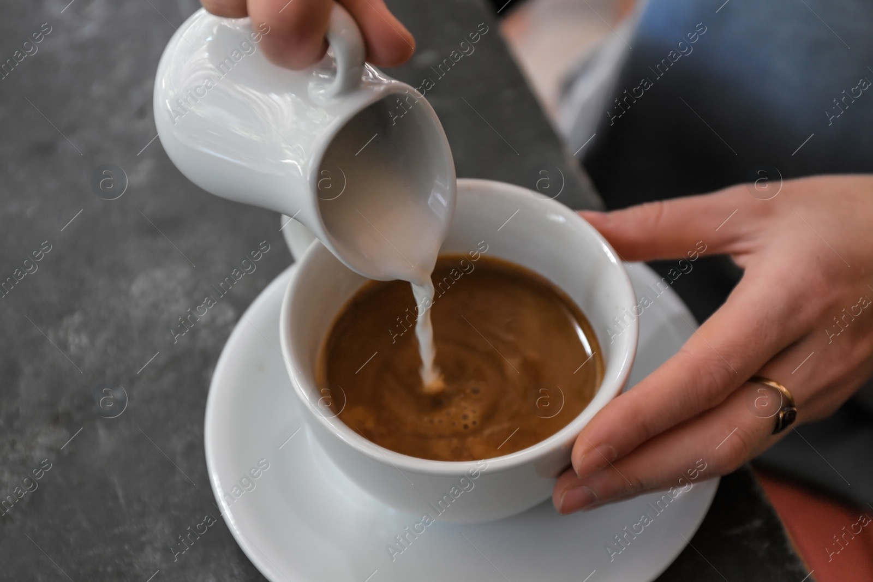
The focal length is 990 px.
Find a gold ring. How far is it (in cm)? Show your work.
Pixel: (785, 407)
Opposite edges: (763, 376), (790, 425)
Size in the image = sqrt((790 - 763)**2 + (425 - 376)**2) = 56 px
Real size ~ 1.7 cm
Distance = focal length * real size / size in the image = 990 * 1.7 / 56 = 30.1 cm
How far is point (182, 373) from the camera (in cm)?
33.8
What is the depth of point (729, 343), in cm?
28.6
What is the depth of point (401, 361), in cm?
33.2
